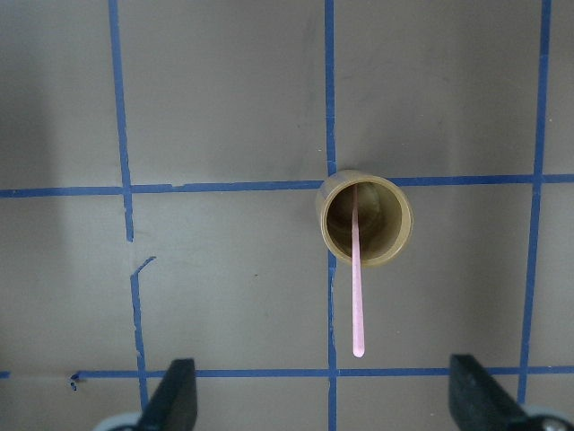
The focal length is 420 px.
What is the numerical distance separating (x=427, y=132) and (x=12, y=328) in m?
0.569

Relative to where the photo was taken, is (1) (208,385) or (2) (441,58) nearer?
(2) (441,58)

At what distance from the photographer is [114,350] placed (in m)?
0.531

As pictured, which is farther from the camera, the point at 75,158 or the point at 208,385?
the point at 208,385

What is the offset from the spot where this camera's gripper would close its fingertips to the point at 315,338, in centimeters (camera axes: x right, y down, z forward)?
(2.1, 9.6, 35.9)

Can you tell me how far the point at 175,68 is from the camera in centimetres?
47.4

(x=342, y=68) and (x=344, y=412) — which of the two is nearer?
(x=342, y=68)

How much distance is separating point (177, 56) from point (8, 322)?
0.398m

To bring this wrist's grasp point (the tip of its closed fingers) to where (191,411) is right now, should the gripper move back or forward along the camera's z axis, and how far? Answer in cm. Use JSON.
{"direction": "back", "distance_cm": 2.2}

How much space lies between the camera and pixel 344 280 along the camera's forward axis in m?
0.506

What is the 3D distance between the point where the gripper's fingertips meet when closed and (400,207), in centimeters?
24.1

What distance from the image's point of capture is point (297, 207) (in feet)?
1.620

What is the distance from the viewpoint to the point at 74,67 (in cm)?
47.8

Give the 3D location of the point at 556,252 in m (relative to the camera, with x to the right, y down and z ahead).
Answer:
(0.316, 0.044, 0.491)

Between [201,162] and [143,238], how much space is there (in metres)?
0.118

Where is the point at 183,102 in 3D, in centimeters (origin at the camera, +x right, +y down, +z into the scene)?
(-12.1, -13.0, 48.0)

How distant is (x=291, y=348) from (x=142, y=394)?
0.205 meters

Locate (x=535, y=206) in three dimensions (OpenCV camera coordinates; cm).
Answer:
(28.7, -1.1, 48.3)

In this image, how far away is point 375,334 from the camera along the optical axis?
0.515 metres

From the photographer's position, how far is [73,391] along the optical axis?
1.781ft

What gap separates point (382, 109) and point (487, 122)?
0.392 ft

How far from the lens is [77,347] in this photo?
1.748 feet

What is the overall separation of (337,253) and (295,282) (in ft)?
0.493

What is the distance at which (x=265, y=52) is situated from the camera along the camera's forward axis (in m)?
0.468

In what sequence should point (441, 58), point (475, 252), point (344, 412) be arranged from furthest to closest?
point (344, 412)
point (475, 252)
point (441, 58)

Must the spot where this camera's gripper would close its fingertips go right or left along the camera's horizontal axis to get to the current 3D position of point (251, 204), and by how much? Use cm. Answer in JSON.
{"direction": "left", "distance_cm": 5.6}

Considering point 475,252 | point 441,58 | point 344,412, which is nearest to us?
point 441,58
